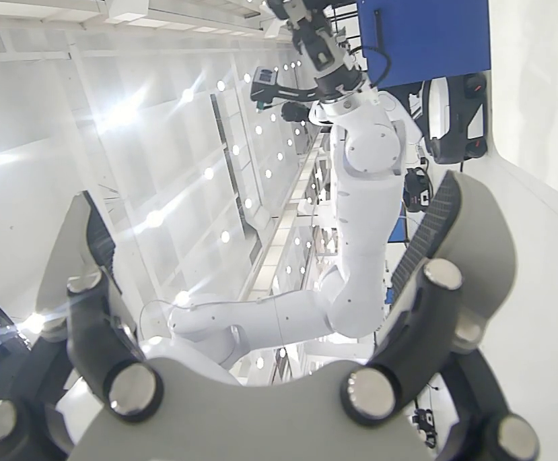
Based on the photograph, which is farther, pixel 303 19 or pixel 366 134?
pixel 366 134

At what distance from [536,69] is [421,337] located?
54.5 cm

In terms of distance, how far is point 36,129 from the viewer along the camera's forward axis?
3.374m

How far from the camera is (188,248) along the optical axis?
5821 millimetres

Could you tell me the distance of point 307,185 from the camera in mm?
9056

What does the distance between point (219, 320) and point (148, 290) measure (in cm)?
457.0

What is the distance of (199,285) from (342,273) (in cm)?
560.9

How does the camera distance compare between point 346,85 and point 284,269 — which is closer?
point 346,85

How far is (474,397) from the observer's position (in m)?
0.091

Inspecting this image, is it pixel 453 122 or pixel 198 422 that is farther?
pixel 453 122

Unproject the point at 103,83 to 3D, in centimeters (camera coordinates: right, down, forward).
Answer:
(-247.9, -206.1, 408.1)

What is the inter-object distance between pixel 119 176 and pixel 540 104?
4.746 m

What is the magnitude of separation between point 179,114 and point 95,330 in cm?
620.8

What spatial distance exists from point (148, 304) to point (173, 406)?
509.2 centimetres

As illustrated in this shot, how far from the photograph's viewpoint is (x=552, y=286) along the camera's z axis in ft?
5.701

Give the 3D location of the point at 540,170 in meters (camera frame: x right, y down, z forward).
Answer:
(0.368, -0.085, 0.479)

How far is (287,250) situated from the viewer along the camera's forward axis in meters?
7.641

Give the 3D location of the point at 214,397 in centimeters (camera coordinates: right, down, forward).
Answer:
(-1.3, 3.5, 7.3)

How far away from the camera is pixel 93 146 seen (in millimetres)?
3988

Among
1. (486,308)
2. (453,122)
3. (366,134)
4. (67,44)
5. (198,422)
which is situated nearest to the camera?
(198,422)

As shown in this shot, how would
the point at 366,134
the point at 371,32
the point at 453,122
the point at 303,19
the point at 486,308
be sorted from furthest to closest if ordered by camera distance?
the point at 453,122 → the point at 371,32 → the point at 366,134 → the point at 303,19 → the point at 486,308

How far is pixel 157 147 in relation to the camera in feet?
16.764

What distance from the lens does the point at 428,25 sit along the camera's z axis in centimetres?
120.5
